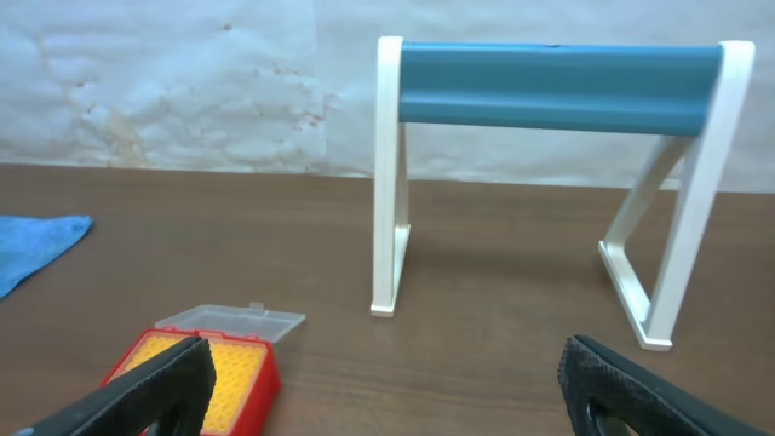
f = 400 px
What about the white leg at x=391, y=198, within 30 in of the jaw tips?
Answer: Yes
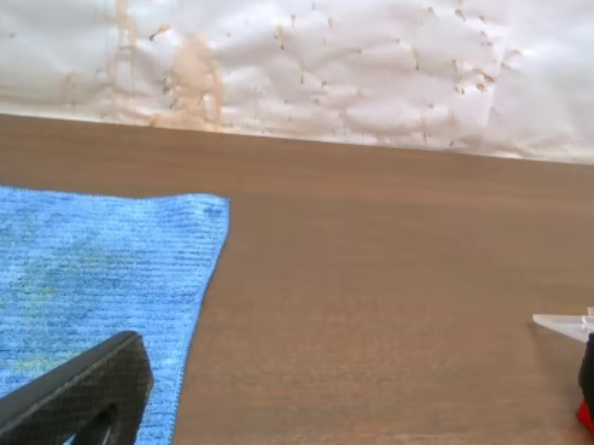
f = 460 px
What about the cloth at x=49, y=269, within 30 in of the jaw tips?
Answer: Yes
